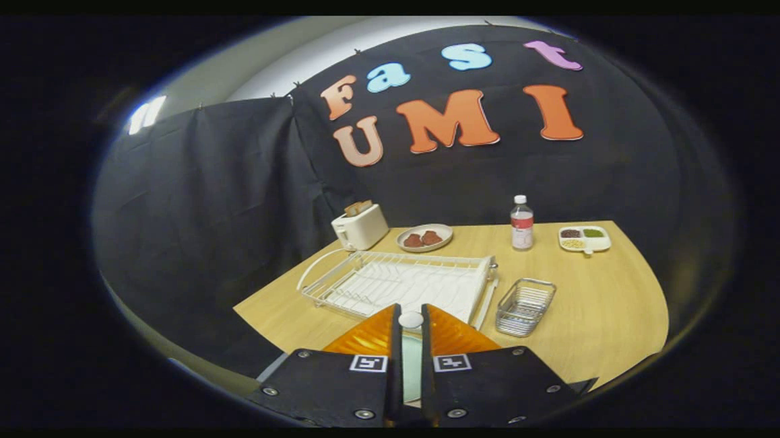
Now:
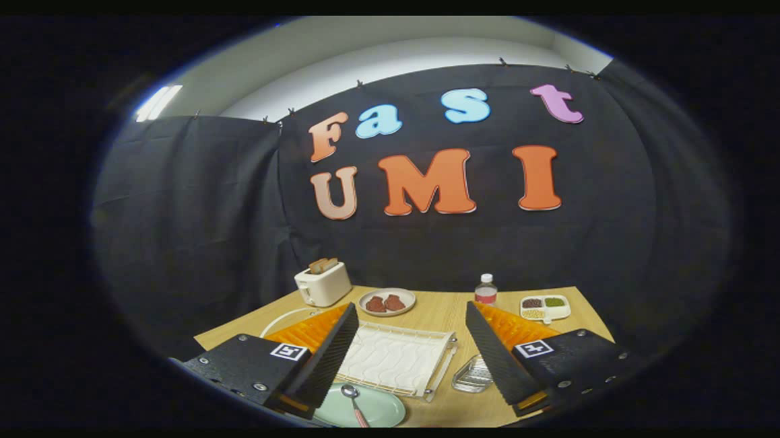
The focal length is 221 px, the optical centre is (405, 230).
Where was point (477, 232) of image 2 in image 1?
[506, 162]
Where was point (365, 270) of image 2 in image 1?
[400, 211]
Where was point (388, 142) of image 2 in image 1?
[401, 92]
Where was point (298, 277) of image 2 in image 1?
[334, 222]
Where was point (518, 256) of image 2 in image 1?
[549, 186]
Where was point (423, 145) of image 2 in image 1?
[435, 90]
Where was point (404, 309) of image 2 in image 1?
[441, 242]
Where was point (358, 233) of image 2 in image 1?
[388, 176]
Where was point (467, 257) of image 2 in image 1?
[499, 188]
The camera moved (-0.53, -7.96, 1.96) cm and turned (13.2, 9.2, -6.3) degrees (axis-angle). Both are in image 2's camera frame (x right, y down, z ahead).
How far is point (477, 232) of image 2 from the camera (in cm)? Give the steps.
Same point in image 1: (506, 162)
Lens distortion: too large to triangulate
Depth by eye ≈ 79.3 cm
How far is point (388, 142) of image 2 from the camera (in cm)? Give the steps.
Same point in image 1: (401, 92)
Lens distortion: too large to triangulate
Depth by eye ≈ 86.3 cm
